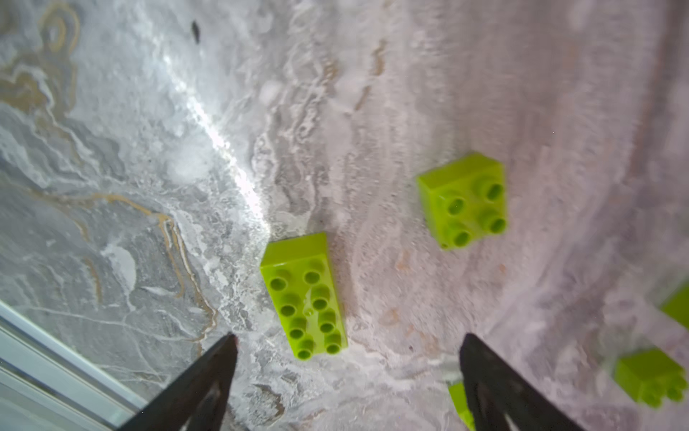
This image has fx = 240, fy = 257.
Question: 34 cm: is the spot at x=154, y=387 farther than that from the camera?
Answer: No.

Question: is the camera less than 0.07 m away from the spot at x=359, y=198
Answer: No.

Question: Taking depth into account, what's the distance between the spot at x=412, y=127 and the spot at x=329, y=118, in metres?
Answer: 0.038 m.

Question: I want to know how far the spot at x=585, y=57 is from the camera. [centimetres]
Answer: 10.2 cm.

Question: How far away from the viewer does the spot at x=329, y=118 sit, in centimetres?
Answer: 10.5 cm.

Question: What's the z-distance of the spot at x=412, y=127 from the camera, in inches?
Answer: 4.3 in.

